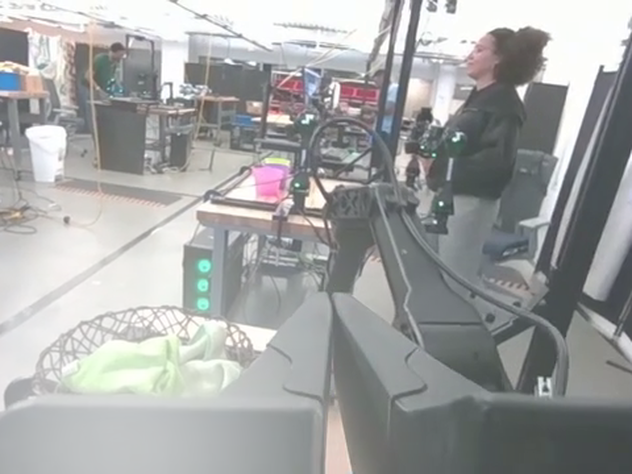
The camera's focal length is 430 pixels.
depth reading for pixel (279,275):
2.85 m
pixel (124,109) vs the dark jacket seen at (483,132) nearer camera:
the dark jacket seen at (483,132)
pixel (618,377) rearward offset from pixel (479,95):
0.68 m
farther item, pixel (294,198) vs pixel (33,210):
pixel (33,210)
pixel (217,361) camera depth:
0.63 m
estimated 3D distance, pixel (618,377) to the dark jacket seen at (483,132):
1.88 m
